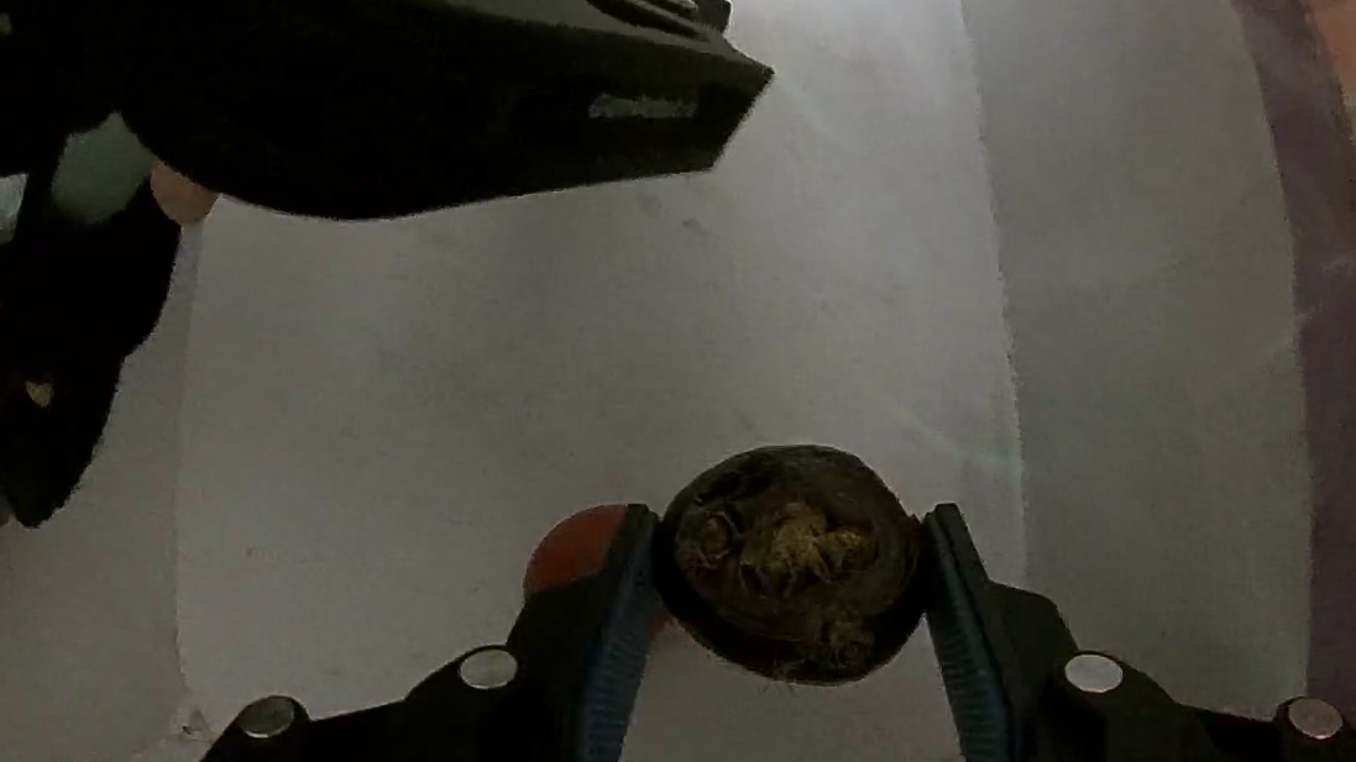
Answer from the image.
how wide the dark wrinkled fruit is? I need it in millimetres. -> ~38 mm
What's the z-distance of the dark wrinkled fruit from the camera? I need it in millimetres. -> ~105 mm
